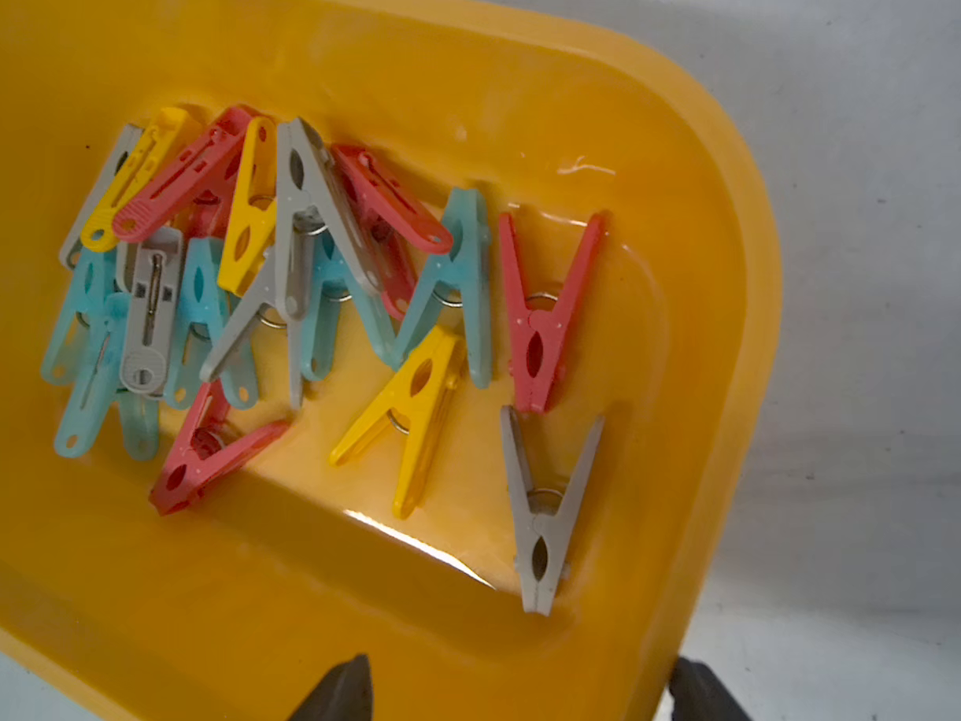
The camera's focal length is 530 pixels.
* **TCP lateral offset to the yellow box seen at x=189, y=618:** Left: 98 millimetres
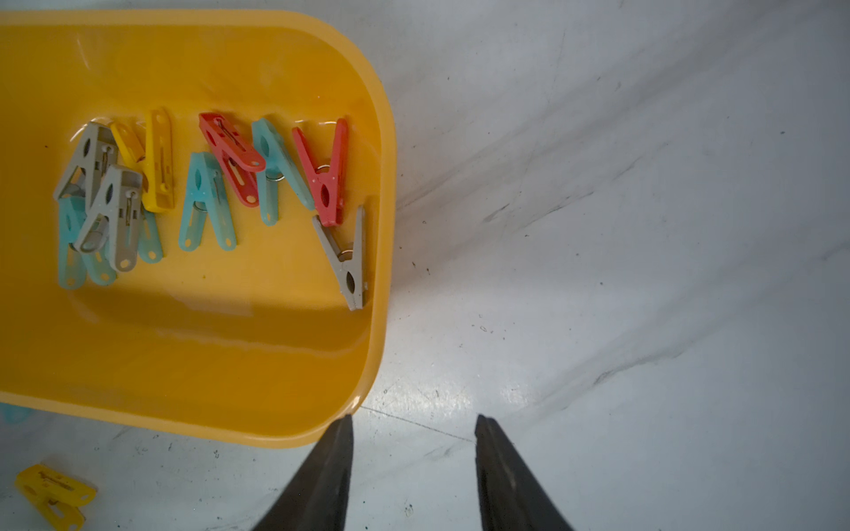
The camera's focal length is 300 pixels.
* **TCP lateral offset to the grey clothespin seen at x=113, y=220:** Left: 175 millimetres
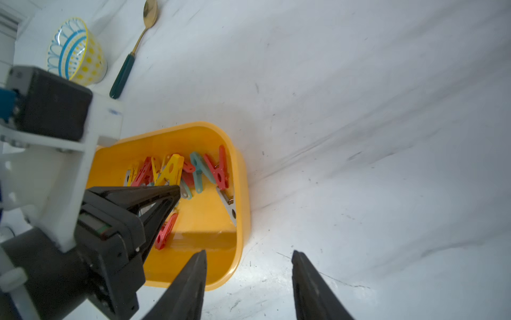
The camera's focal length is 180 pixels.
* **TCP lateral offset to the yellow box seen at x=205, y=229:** Left: 66 millimetres
